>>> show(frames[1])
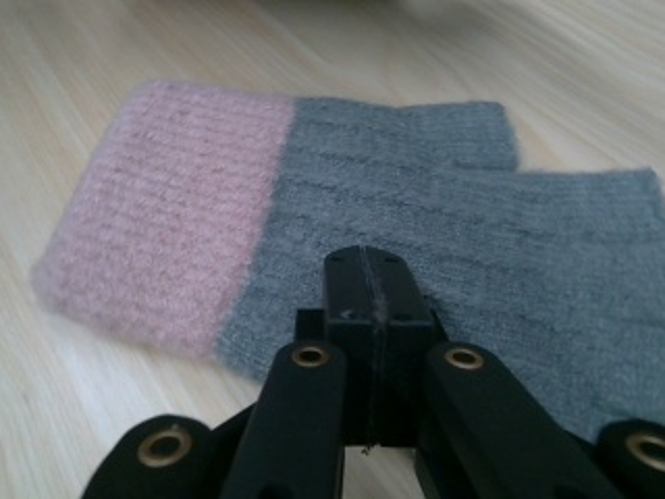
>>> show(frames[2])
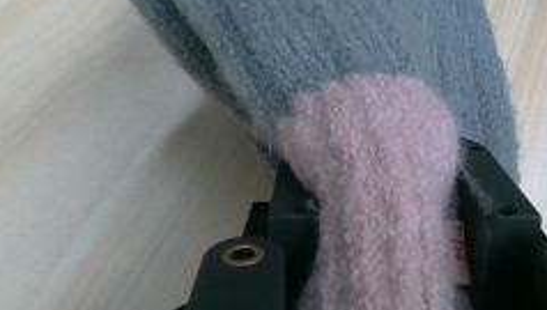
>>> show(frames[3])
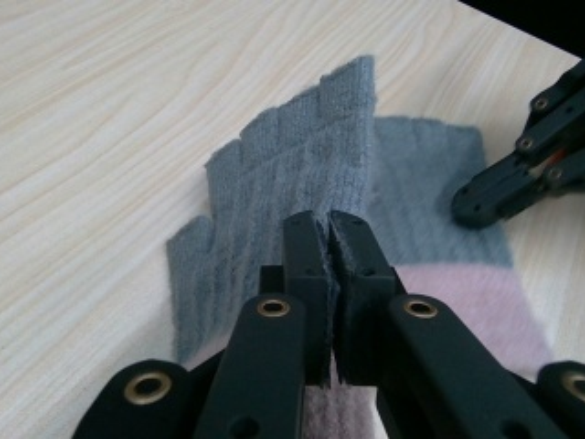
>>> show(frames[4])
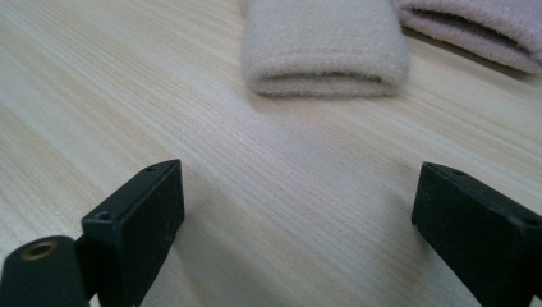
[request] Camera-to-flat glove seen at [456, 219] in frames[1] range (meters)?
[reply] 0.109
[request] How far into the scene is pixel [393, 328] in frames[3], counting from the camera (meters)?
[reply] 0.068
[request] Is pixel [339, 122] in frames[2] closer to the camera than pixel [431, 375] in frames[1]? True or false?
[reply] False.
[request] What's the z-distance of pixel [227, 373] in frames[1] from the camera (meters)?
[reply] 0.094
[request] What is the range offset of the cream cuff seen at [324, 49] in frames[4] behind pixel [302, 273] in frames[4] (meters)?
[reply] 0.021
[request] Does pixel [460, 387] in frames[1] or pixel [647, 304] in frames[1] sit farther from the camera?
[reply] pixel [647, 304] in frames[1]
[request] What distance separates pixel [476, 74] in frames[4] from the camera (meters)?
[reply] 0.133
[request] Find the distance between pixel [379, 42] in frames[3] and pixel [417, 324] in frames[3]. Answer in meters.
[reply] 0.300
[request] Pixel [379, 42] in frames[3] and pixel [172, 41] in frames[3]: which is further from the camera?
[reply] pixel [379, 42] in frames[3]
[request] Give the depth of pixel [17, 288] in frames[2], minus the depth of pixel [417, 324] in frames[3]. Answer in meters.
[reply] 0.062
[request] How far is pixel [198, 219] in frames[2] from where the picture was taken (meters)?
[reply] 0.140
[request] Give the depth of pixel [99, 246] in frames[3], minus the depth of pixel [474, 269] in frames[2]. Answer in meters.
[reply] 0.106
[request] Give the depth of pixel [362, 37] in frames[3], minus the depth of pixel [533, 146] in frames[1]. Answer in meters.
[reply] 0.176
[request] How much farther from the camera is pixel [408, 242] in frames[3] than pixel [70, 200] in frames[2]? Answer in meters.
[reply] 0.072
